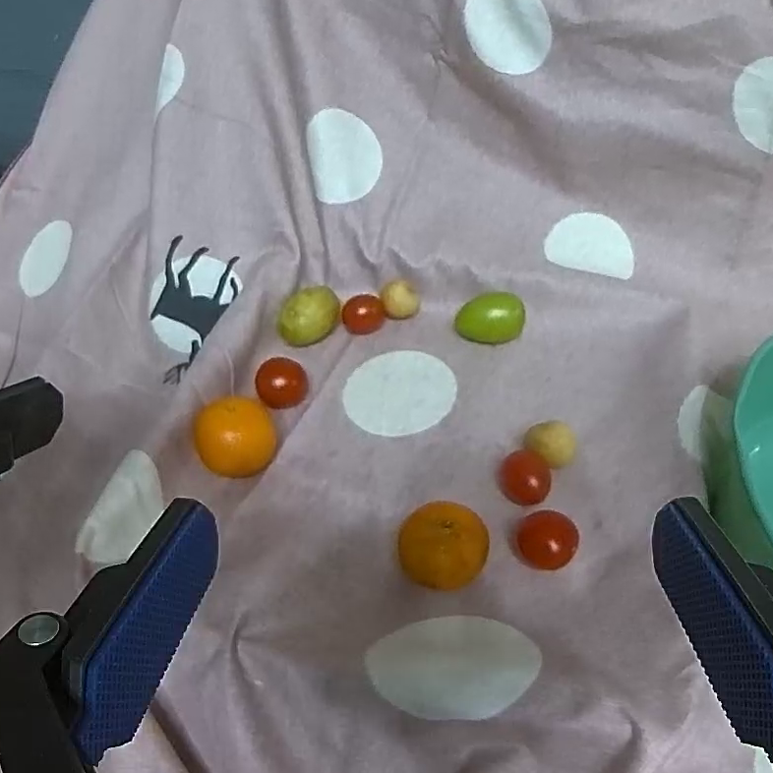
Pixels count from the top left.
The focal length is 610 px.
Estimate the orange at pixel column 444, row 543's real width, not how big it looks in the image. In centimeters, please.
4.1
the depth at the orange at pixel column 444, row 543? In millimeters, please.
252
